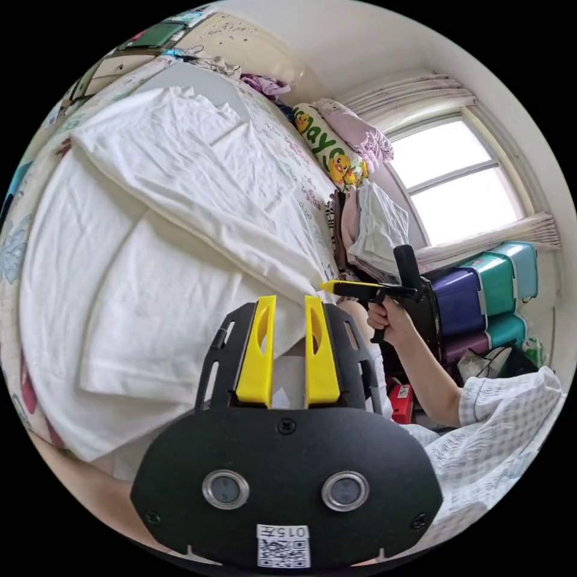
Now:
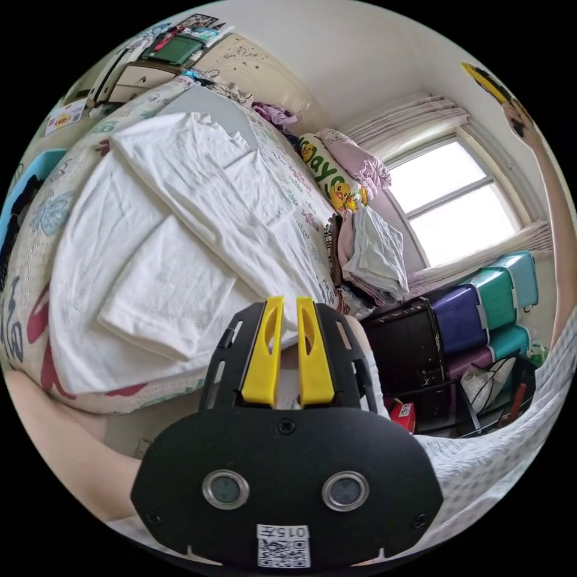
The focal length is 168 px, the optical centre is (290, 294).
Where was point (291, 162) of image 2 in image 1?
[286, 133]
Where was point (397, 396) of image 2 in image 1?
[396, 376]
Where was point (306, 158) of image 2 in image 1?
[301, 129]
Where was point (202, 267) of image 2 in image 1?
[192, 282]
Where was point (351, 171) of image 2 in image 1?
[351, 143]
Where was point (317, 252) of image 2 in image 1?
[320, 234]
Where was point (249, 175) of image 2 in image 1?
[242, 150]
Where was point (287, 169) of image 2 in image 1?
[283, 141]
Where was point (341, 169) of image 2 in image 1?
[341, 141]
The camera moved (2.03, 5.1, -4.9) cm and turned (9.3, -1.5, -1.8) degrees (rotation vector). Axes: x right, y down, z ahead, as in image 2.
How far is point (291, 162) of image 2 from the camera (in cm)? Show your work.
Match in image 1: (286, 133)
Lens distortion: too large to triangulate
Estimated depth ≈ 97.4 cm
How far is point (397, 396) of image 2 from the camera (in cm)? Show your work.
Match in image 1: (396, 376)
Lens distortion: too large to triangulate
Estimated depth ≈ 89.2 cm
